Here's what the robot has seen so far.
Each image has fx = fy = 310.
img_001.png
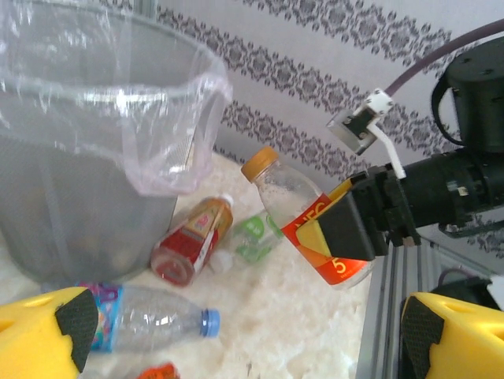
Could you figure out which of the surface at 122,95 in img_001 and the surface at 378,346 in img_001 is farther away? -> surface at 378,346 in img_001
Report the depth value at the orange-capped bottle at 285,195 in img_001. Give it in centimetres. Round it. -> 30
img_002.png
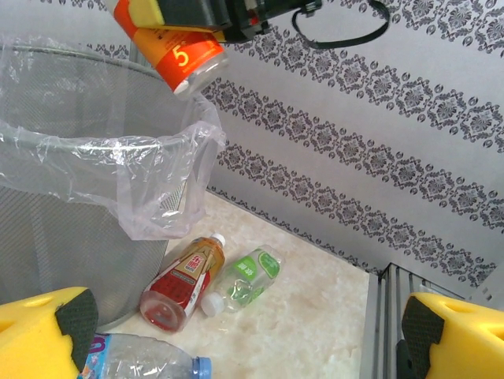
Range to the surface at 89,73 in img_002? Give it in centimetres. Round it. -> 42
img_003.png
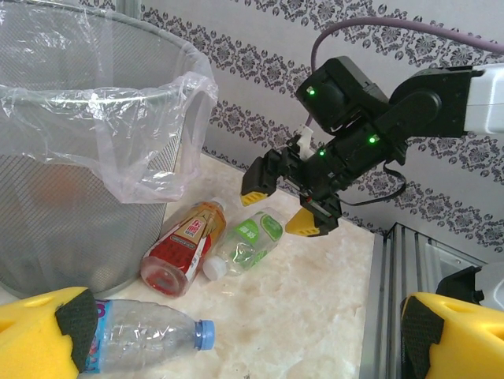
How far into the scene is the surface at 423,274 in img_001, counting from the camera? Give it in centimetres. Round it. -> 59
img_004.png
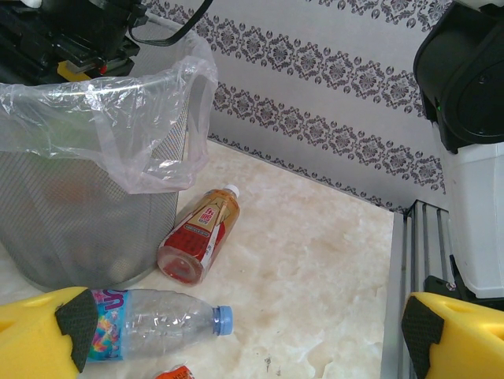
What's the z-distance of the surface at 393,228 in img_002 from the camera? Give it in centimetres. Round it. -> 67
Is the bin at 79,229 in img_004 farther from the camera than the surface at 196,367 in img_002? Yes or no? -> No.
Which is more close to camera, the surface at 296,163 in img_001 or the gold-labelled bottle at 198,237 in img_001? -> gold-labelled bottle at 198,237 in img_001
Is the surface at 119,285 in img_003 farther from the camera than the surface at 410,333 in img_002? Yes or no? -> Yes.
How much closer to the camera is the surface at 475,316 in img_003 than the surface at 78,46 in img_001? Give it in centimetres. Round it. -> 33
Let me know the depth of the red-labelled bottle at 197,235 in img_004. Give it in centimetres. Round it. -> 40
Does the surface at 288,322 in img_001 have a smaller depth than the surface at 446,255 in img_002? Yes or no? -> Yes.
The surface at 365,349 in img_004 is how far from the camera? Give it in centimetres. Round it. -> 39
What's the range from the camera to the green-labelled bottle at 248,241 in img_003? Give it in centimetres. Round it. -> 45
